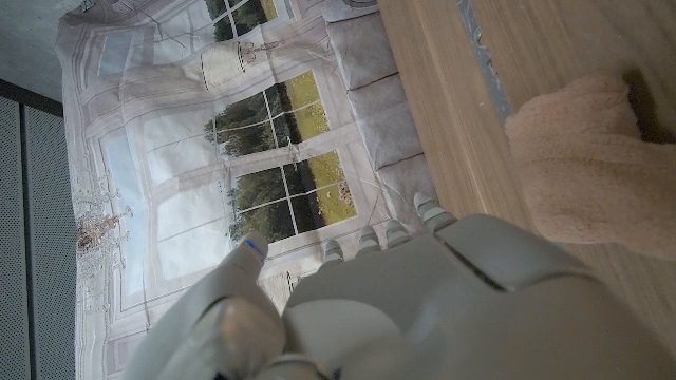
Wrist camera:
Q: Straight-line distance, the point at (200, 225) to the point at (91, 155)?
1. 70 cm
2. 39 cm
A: 2
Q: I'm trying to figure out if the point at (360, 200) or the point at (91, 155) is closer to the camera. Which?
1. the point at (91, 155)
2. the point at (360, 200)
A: 2
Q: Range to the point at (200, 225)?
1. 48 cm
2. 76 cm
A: 1
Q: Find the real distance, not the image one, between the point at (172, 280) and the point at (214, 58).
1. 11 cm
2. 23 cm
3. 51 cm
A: 3
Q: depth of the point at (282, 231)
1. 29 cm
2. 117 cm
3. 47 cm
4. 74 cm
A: 3
